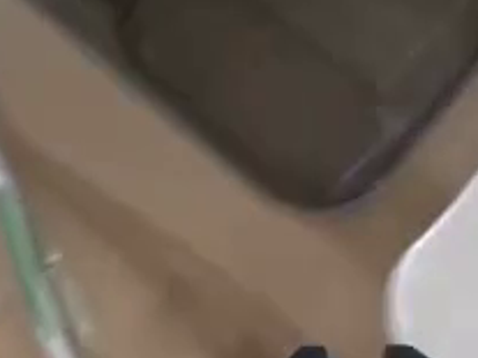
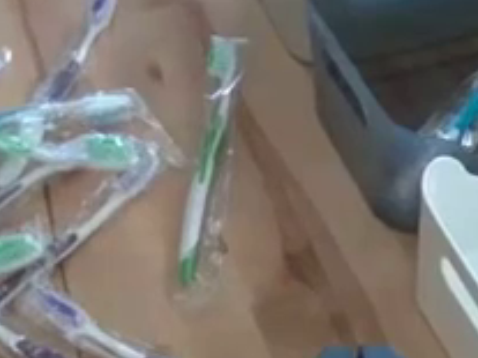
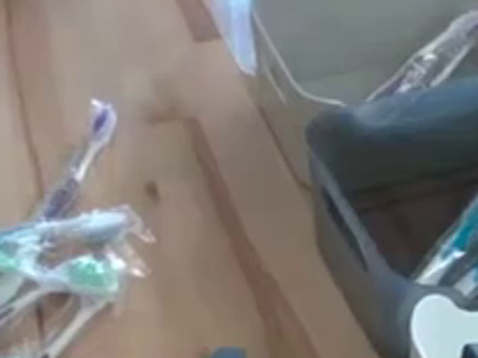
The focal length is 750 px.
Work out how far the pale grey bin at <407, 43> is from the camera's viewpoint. approximately 581 millimeters
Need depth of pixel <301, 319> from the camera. approximately 424 millimeters
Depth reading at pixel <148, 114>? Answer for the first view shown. approximately 297 millimeters
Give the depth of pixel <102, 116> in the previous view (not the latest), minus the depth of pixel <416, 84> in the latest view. -85 millimeters
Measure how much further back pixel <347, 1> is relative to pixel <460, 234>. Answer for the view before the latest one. approximately 61 millimeters
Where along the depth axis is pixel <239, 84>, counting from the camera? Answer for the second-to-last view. approximately 489 millimeters
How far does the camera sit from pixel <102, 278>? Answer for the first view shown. approximately 288 millimeters
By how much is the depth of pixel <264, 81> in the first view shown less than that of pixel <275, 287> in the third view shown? 149 millimeters
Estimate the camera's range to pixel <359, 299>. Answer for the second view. approximately 378 millimeters
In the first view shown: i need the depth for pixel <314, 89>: approximately 289 millimeters
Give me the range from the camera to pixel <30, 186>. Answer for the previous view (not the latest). approximately 432 millimeters
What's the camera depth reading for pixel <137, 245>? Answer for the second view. approximately 407 millimeters
